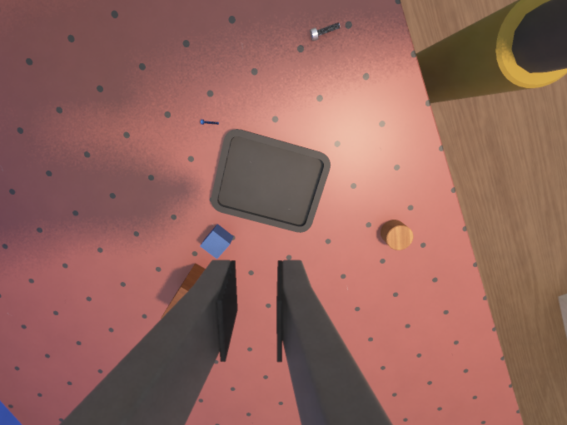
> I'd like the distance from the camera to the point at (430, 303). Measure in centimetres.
Its depth is about 39.8 centimetres.
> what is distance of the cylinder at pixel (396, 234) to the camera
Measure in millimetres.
343 millimetres from the camera.
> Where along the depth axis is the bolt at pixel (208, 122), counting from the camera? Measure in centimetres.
32.1 centimetres or so.
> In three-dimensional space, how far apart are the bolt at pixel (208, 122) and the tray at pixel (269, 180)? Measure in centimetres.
It's about 9.4 centimetres.
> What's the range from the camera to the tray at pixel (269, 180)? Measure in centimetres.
Around 34.2 centimetres.
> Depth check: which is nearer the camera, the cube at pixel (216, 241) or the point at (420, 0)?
The nearer one is the cube at pixel (216, 241).
